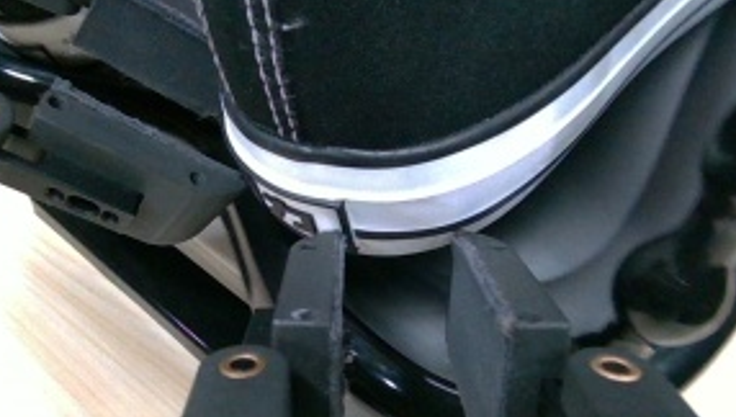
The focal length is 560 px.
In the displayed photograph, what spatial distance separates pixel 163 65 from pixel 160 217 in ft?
0.146

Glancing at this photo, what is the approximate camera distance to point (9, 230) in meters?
0.273

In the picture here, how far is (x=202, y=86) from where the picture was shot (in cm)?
14.3

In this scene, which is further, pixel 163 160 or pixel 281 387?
pixel 163 160

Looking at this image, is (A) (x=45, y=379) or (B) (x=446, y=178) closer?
(B) (x=446, y=178)

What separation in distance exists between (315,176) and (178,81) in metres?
0.051

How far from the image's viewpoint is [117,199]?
108 mm

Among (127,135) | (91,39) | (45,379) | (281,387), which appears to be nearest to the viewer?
(281,387)

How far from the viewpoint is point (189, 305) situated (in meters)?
0.239

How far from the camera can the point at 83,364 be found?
22.7 cm

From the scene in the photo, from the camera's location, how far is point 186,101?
145 mm

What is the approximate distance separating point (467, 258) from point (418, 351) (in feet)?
0.139

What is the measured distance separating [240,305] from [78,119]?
0.153 meters

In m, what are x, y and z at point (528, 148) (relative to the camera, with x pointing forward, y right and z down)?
(0.114, 0.032, -0.012)

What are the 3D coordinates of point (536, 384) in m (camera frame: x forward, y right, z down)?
(0.072, 0.022, 0.023)

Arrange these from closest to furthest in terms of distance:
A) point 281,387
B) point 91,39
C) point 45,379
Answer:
point 281,387, point 91,39, point 45,379

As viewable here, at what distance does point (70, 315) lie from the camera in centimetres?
24.3

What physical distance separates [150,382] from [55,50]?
133 mm

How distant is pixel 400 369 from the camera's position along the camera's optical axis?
11.6cm

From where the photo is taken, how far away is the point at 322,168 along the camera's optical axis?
11.7cm

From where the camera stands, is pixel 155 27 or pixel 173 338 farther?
pixel 173 338

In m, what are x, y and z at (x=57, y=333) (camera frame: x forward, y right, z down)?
(0.236, -0.136, 0.055)
